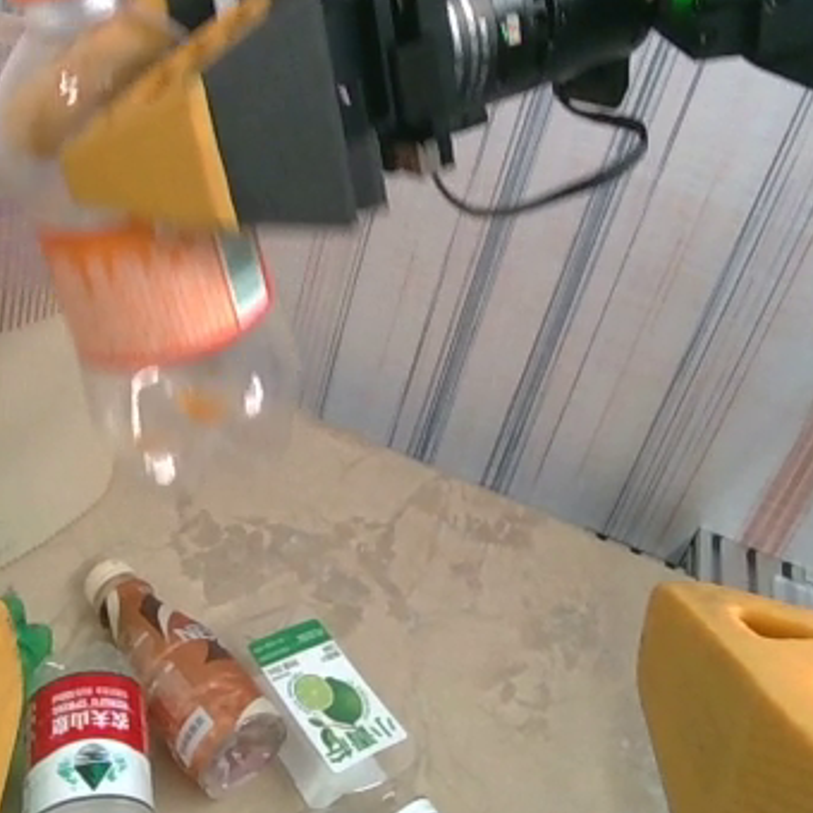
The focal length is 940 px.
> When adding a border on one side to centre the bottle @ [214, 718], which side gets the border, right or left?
Left.
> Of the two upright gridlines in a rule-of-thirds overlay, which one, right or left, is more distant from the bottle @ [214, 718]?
Right.
